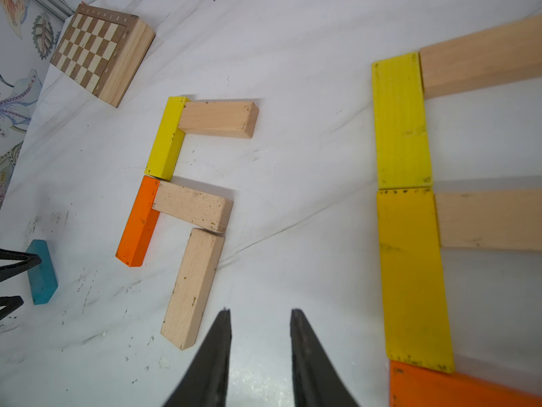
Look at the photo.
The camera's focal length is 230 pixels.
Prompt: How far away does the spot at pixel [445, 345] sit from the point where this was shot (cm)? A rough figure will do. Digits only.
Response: 12

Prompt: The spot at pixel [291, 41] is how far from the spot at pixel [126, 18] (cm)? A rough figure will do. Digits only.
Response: 27

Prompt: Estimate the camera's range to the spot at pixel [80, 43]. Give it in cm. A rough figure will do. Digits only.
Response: 36

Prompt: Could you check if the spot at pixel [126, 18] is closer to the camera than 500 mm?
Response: yes

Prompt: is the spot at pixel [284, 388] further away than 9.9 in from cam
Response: no

